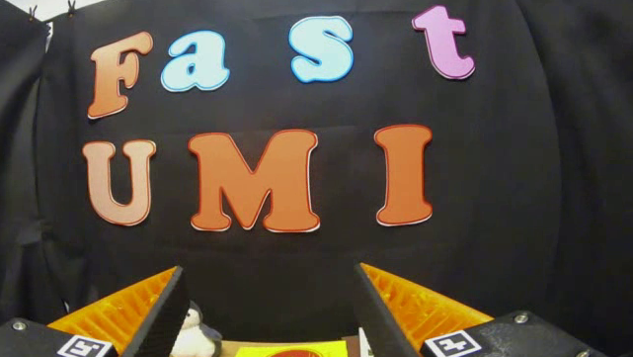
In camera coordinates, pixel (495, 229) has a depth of 87 centimeters.
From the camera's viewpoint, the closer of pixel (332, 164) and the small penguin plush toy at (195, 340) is the small penguin plush toy at (195, 340).
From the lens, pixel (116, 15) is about 102 centimeters away.
